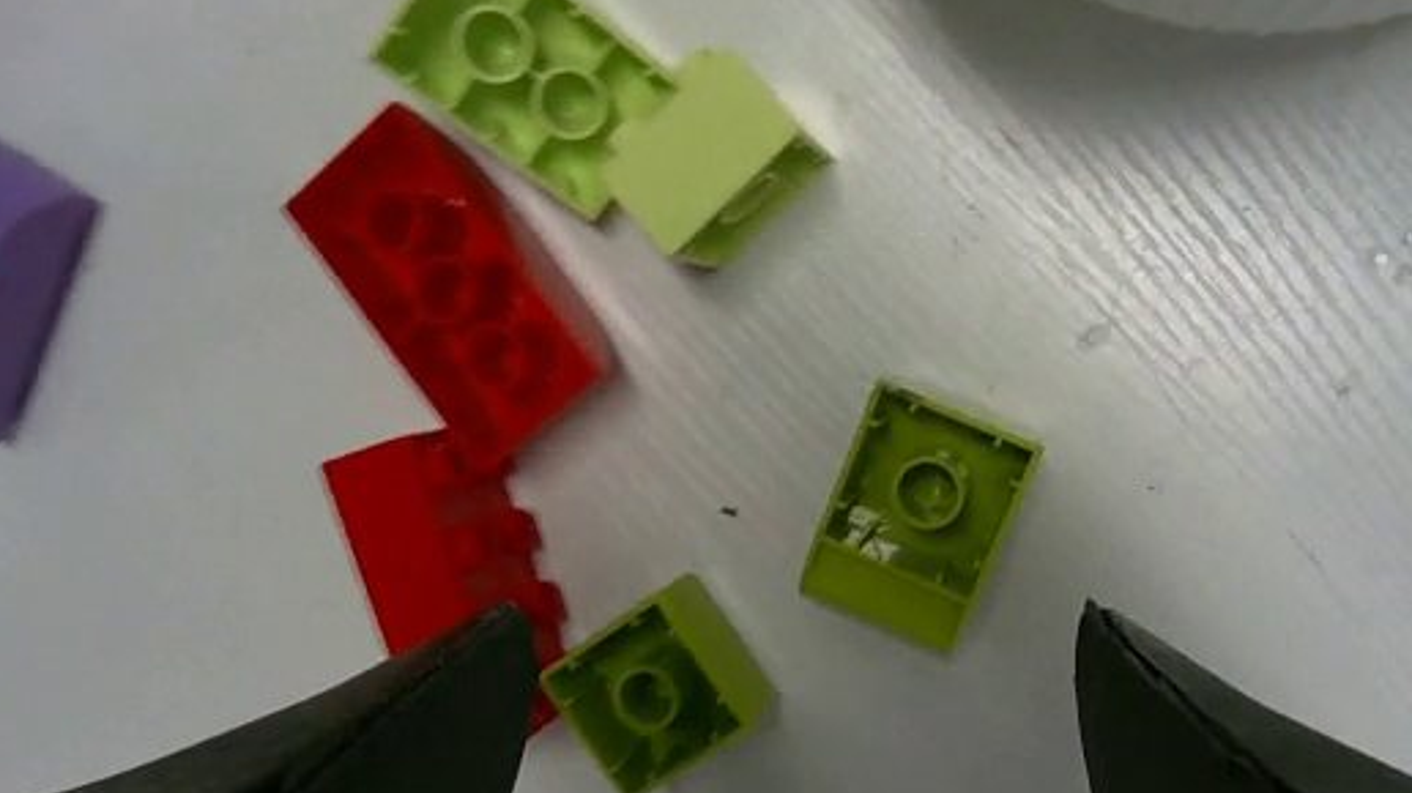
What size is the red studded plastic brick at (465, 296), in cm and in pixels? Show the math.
Real span ≈ 6.4 cm
Opposite edges: (352, 142), (555, 418)
Span in the image = sqrt((555 - 352)^2 + (418 - 142)^2) = 343 px
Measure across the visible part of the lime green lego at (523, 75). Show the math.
Real span ≈ 3.1 cm
Opposite edges: (476, 137), (579, 2)
Span in the image = sqrt((579 - 476)^2 + (137 - 2)^2) = 170 px
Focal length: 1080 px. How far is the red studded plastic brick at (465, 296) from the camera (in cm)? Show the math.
Distance from the camera = focal length * real span / span in the image = 1080 * 6.4 / 343 = 20.2 cm
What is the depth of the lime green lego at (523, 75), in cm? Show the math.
Distance from the camera = focal length * real span / span in the image = 1080 * 3.1 / 170 = 19.7 cm
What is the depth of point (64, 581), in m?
0.252
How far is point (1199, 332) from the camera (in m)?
0.201
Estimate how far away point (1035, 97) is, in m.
0.198
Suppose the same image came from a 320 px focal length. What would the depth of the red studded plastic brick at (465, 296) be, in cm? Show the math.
Distance from the camera = focal length * real span / span in the image = 320 * 6.4 / 343 = 6.0 cm
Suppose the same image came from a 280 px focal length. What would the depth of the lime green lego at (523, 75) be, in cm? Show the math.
Distance from the camera = focal length * real span / span in the image = 280 * 3.1 / 170 = 5.1 cm
